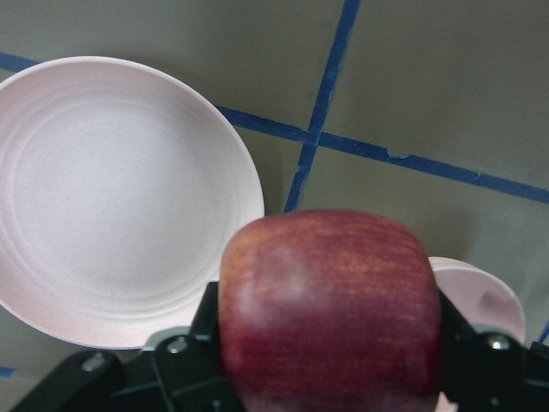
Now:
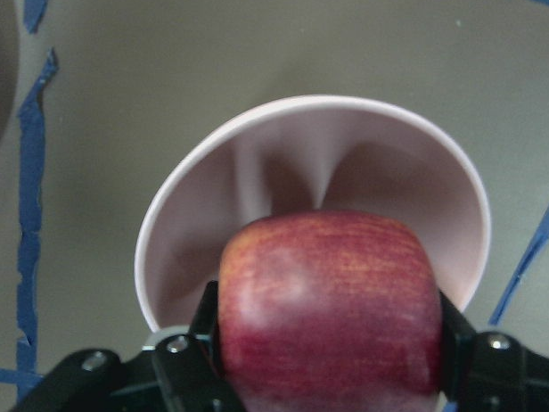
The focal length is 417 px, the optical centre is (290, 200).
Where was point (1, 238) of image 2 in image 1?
hidden
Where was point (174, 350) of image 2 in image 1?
on the gripper
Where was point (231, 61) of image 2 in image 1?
hidden
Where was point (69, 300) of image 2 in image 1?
hidden
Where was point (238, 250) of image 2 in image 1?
moved
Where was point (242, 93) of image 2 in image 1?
hidden
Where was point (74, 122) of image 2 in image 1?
hidden
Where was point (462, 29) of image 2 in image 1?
[508, 216]
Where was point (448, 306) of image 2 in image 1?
on the gripper
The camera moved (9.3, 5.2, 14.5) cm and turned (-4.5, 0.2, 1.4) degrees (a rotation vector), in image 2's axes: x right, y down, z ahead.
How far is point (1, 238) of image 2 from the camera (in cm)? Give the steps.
In image 1: hidden, so can't triangulate
Depth ≈ 18.5 cm
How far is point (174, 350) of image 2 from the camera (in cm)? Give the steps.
In image 1: it moves with the camera, so can't triangulate
Depth ≈ 10.2 cm
